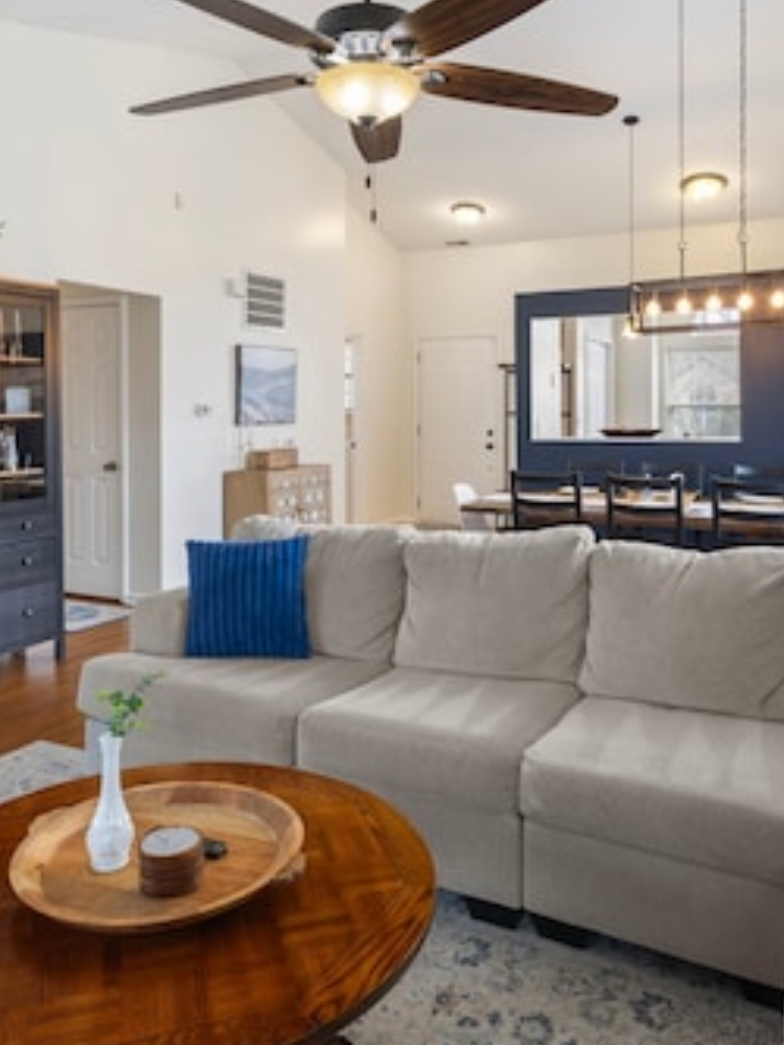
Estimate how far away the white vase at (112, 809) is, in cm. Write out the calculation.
Endpoints: (109, 727), (109, 874)
Real span: about 26.3 cm
Span in pixels = 874 - 727 = 147 px
Focal length: about 910 px
Depth = focal length * real span / span in pixels = 910 * 26.3 / 147 = 162.8 cm
